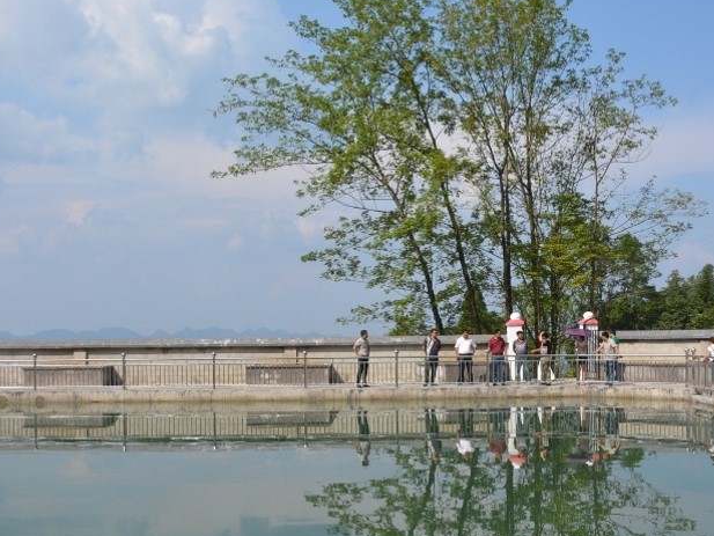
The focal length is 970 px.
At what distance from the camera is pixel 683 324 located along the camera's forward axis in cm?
6485

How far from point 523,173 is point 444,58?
5.18 metres

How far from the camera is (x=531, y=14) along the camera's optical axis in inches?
1394

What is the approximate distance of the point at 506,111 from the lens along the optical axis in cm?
3598

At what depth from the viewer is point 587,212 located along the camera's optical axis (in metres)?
35.8

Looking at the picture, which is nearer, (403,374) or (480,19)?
(403,374)

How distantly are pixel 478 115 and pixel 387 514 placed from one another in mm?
25584

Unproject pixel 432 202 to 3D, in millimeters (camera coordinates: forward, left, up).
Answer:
(34100, -2650, 2321)

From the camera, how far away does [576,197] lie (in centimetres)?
3570

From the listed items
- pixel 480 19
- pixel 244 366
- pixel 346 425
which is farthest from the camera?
pixel 480 19

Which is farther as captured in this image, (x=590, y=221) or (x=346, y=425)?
(x=590, y=221)

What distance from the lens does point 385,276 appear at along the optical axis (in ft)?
118

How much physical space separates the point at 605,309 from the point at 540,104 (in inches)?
321

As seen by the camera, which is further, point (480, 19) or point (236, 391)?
point (480, 19)

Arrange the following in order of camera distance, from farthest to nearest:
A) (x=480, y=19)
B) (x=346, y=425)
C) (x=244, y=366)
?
(x=480, y=19) → (x=244, y=366) → (x=346, y=425)

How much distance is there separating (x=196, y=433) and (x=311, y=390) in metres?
5.41

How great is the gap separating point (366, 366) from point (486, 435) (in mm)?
7558

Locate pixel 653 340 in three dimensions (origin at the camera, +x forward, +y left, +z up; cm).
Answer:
(2953, -913, -225)

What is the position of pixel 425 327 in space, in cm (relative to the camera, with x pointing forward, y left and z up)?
(3683, -260, -224)

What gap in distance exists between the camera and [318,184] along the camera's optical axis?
3545 cm

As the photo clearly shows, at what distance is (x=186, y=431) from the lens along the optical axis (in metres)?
21.3

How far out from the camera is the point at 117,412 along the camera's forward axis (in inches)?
978

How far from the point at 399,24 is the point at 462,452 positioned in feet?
73.0
